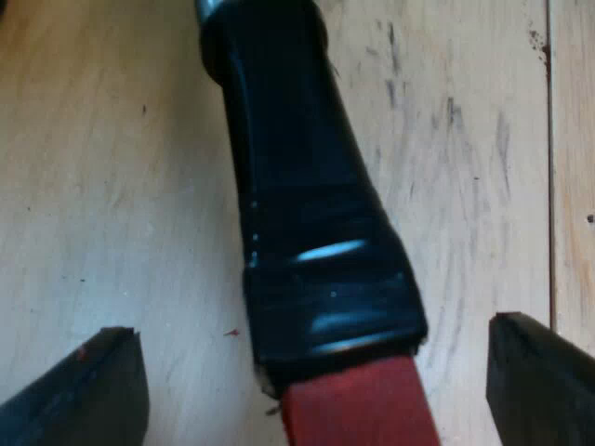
**Question:** the depth at the surface at (112, 23)? Use metres. Number only.
**Answer:** 0.253

**Question:** the depth at the surface at (21, 336)? Use metres. Number only.
**Answer:** 0.211

**Question:** the depth at the surface at (566, 431)? Use metres. Number only.
**Answer:** 0.090

**Question:** the depth at the surface at (489, 268)? Use metres. Number only.
**Answer:** 0.227

